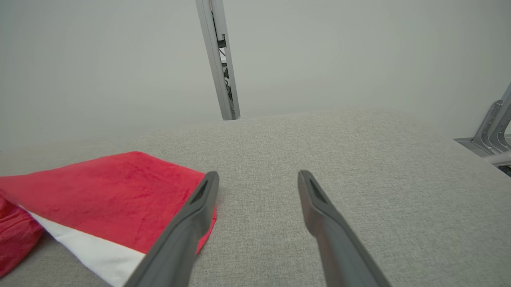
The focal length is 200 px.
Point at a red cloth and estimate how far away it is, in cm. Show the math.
Position in the image: (114, 196)
Opposite edges: (83, 231), (109, 156)
Size in the image = √((109 - 83)² + (231 - 156)²) = 79 px
Actual size ≈ 7.5 cm
Distance from the camera = focal length × actual size / size in the image = 200 × 7.5 / 79 = 19.0 cm
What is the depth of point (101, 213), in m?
0.17
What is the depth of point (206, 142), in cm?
33.0
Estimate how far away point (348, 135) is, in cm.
31.4
